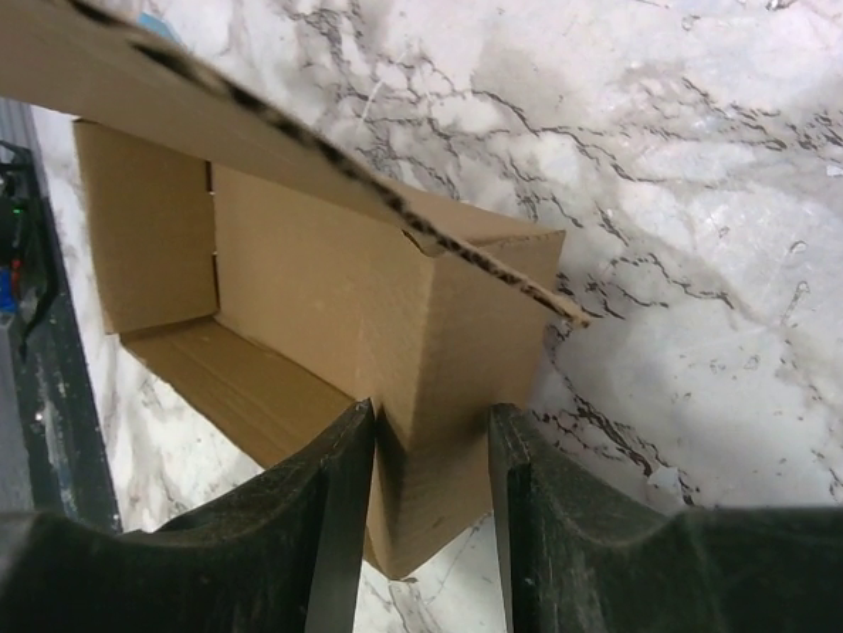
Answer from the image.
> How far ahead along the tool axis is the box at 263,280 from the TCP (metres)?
0.096
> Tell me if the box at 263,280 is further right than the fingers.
no
